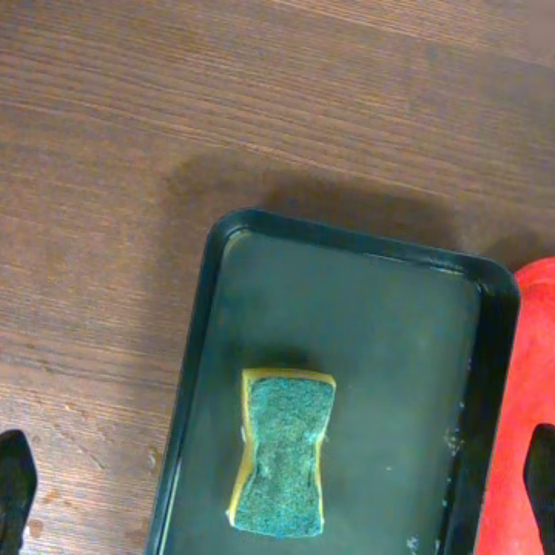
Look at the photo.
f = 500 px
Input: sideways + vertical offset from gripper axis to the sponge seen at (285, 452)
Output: 2 mm right and 150 mm down
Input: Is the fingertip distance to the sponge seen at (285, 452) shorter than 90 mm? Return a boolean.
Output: False
